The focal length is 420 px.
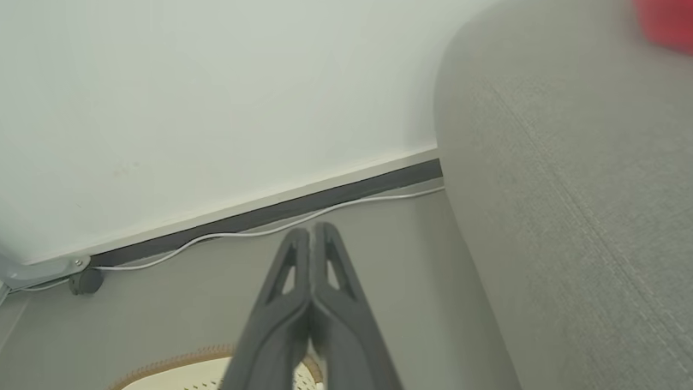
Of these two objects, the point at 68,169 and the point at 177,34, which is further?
the point at 68,169

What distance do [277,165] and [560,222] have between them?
0.581 metres

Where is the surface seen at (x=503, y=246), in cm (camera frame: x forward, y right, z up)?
(33.9, 12.0, -4.0)

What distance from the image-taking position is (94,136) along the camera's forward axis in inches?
27.64

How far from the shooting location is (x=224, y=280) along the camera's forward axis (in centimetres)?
77.5

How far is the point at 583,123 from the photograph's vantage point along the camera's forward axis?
0.284m

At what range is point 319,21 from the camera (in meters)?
0.614

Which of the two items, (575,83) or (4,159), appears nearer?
(575,83)

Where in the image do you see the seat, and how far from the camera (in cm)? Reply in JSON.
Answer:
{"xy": [658, 216], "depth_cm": 22.0}

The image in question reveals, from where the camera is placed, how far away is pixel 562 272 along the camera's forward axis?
256mm

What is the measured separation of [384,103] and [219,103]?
273mm

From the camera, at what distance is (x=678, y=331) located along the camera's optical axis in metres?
0.191

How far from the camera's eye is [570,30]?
1.162ft

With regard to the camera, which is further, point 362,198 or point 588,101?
point 362,198

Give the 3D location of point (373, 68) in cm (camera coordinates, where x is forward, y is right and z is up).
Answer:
(67.3, 4.1, 19.9)

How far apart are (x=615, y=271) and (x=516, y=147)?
122 mm

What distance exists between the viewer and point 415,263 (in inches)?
26.99

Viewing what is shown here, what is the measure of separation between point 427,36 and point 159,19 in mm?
394
